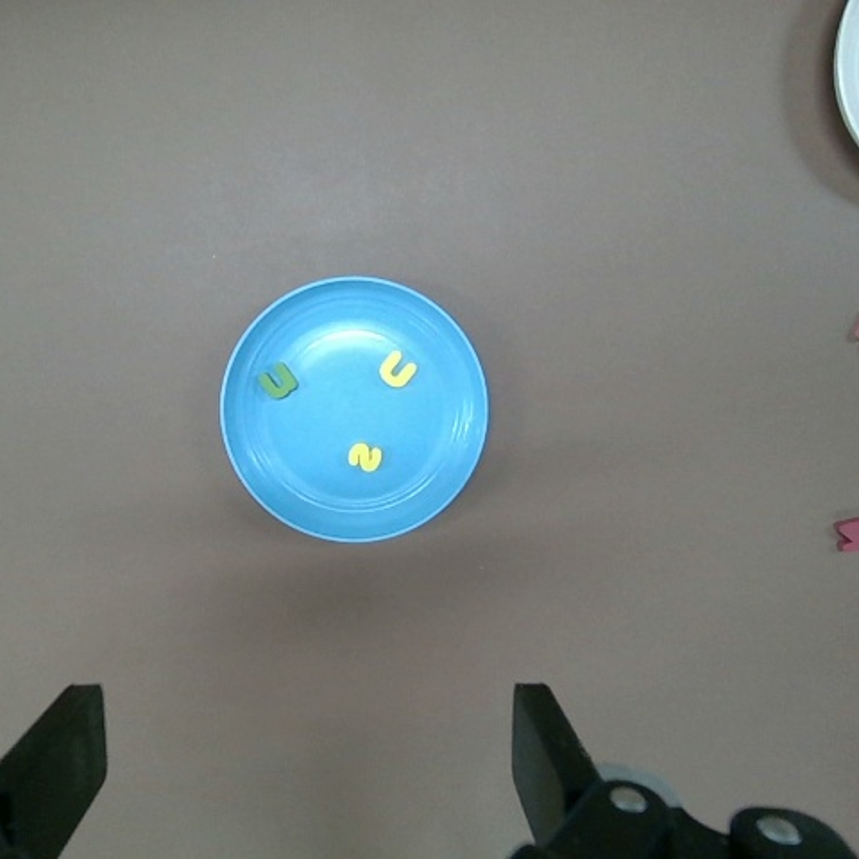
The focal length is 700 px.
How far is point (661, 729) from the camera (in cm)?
57.6
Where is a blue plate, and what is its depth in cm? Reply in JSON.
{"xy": [315, 466], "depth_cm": 53.5}
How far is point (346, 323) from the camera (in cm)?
51.9
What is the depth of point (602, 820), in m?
0.099
